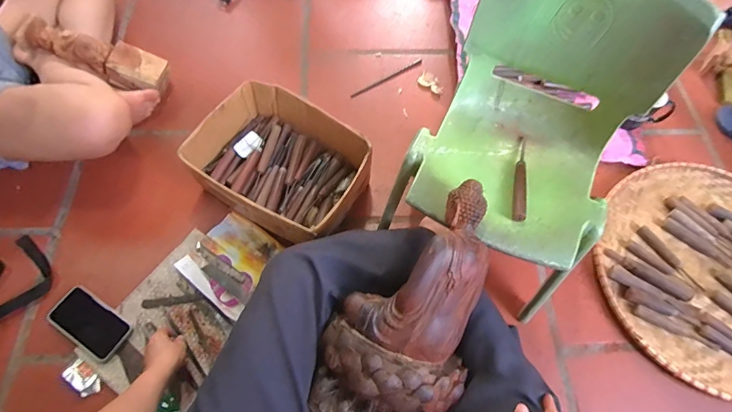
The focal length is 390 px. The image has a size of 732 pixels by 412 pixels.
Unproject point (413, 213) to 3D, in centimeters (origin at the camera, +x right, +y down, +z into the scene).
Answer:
(10.6, 1.8, 87.5)

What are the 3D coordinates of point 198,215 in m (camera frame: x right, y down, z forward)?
(-0.356, 0.021, 0.833)

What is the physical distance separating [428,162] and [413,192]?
0.196 ft

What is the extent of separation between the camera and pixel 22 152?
2.513 ft

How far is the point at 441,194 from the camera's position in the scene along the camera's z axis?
60.8 centimetres

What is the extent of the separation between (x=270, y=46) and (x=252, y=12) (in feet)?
0.46

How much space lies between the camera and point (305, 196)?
809 millimetres

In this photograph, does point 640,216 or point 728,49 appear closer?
point 640,216

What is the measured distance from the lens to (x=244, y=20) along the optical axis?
1.11 m

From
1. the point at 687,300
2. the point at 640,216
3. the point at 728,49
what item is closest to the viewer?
the point at 687,300

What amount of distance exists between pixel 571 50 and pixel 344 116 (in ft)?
1.72

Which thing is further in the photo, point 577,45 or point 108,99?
point 108,99

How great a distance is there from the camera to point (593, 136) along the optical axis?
2.121ft

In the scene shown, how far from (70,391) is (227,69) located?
2.613ft

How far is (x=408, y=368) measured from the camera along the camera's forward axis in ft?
1.63

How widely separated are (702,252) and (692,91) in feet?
1.45

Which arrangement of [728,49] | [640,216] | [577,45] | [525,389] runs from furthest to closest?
[728,49] > [640,216] > [577,45] > [525,389]

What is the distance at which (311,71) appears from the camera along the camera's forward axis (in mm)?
1028

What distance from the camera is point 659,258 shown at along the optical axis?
83.0 centimetres

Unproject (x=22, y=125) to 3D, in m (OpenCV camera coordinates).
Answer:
(-0.621, -0.145, 0.708)

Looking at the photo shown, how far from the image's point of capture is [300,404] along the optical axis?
1.653 ft

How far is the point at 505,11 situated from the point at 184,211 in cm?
71.1

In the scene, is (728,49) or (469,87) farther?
(728,49)
